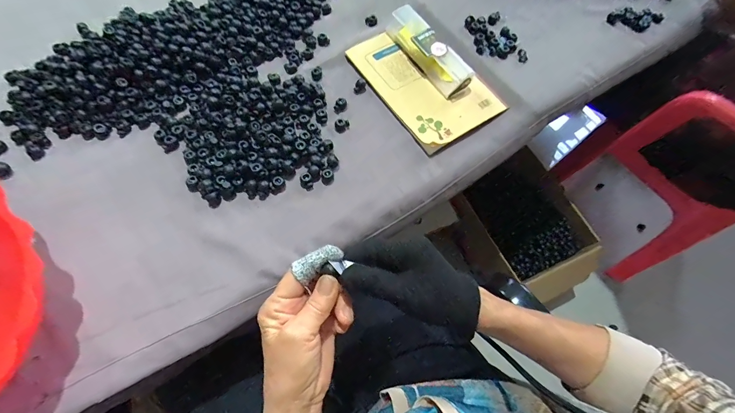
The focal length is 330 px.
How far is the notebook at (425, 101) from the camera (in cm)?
47.1
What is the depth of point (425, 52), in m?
0.451
